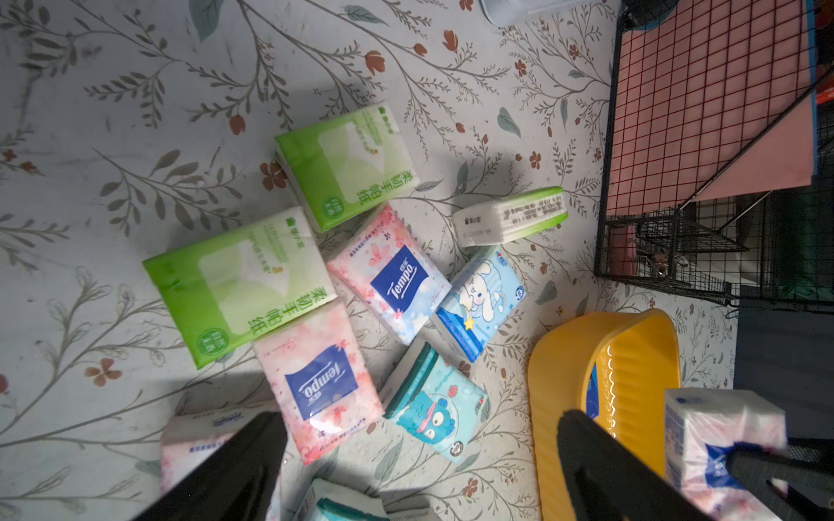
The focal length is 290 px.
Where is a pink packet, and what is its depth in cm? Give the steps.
Pixel: (308, 353)
Opposite edges: (296, 319), (346, 439)
Size in the image = √((346 − 296)² + (439 − 319)²) = 130 px
Real size ≈ 7.2 cm
Depth = focal length × real size ÷ size in the image = 290 × 7.2 ÷ 130 = 16.1 cm
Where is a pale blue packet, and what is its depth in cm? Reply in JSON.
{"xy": [488, 291], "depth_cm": 22.2}
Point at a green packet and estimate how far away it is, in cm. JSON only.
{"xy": [239, 283], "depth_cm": 14.4}
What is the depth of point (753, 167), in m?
0.237
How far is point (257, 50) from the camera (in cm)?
17.3
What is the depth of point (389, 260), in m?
0.183
